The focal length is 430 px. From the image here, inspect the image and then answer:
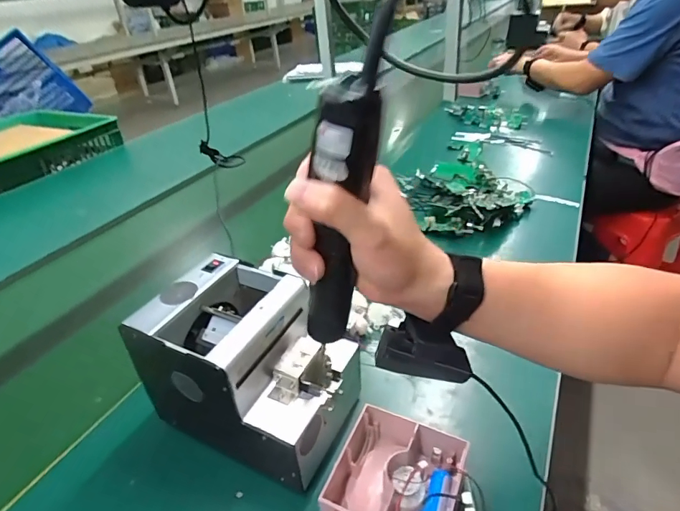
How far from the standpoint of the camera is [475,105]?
1.44m

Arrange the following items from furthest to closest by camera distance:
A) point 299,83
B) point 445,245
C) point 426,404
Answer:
point 299,83, point 445,245, point 426,404

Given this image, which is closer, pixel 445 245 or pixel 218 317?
pixel 218 317

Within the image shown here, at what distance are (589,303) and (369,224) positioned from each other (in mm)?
189

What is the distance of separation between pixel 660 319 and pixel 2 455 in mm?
685

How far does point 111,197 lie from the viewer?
1326 mm

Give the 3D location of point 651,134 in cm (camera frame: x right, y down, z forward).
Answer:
(82.5, -32.0, 113.1)

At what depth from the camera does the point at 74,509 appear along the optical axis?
408 mm

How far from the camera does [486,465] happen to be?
1.470 ft

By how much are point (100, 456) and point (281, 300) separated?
0.842 feet

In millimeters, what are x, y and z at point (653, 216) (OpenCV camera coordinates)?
(879, -110, 1200)

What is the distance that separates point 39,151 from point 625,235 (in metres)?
1.67

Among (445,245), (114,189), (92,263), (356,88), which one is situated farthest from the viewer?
(114,189)

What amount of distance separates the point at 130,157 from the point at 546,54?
1.40 meters

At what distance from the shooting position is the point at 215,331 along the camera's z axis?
402 mm

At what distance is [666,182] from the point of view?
114.1 centimetres

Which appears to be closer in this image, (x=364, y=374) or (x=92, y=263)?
(x=364, y=374)

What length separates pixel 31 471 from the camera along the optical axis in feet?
1.67

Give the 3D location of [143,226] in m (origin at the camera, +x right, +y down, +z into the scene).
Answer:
(-0.470, -0.070, 1.025)

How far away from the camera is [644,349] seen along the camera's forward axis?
31.8cm

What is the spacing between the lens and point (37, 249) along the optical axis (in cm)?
118.3

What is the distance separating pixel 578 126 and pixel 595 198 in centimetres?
23.4

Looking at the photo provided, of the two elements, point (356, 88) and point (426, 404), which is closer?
point (356, 88)
